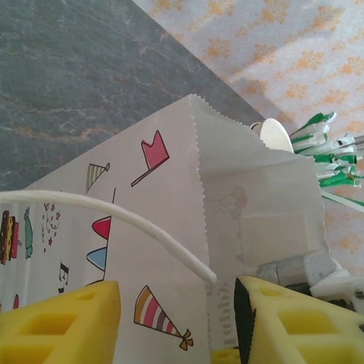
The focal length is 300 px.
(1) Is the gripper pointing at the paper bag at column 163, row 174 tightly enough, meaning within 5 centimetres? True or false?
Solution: True
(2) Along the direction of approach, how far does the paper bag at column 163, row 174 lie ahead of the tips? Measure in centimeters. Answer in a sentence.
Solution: The forward distance from the fingertips along the tool axis to the paper bag at column 163, row 174 is 4.2 centimetres.
